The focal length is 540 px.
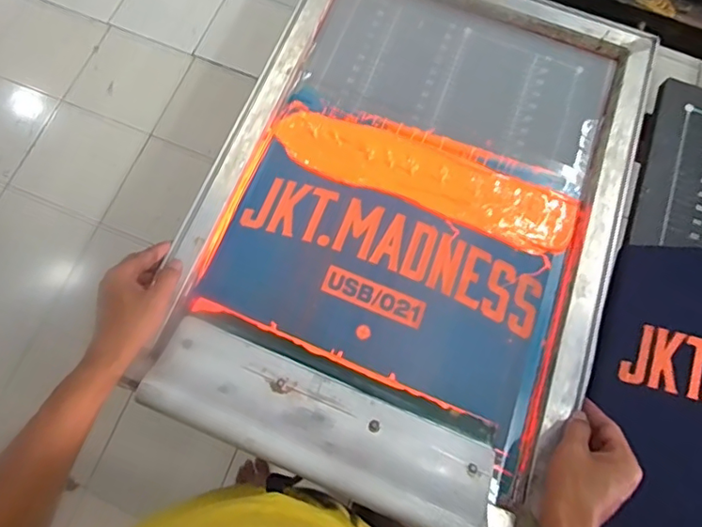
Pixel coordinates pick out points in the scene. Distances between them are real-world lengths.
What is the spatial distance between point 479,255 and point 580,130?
0.738 feet

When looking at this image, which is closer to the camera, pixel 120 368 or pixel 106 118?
pixel 120 368

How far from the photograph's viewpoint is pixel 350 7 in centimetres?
73.5

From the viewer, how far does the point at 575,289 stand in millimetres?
621

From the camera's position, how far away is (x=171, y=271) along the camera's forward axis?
54.6 centimetres

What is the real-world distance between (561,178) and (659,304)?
18.2cm

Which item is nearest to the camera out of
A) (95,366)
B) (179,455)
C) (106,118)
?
(95,366)

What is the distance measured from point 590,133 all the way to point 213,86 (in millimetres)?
1183

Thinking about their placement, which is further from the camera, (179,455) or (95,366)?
(179,455)

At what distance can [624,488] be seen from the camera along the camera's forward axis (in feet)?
1.696

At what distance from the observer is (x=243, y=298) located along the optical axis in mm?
607

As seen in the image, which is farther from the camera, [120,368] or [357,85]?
[357,85]

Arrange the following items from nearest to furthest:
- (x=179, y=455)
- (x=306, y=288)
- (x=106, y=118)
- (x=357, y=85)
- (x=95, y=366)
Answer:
(x=95, y=366) → (x=306, y=288) → (x=357, y=85) → (x=179, y=455) → (x=106, y=118)

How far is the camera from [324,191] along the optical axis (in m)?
0.653

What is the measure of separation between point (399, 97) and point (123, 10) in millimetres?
1312

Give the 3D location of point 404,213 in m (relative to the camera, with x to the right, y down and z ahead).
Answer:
(0.063, -0.061, 0.654)

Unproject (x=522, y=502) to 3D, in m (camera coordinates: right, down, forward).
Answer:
(0.166, 0.231, 0.563)

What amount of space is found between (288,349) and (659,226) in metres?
0.469

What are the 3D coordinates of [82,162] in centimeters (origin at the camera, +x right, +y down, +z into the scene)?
(-75.1, -28.0, 144.4)

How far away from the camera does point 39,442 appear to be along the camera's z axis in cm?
45.4

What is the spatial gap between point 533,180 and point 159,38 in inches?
52.88

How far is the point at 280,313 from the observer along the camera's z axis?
0.608 metres

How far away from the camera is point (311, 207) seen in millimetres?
646
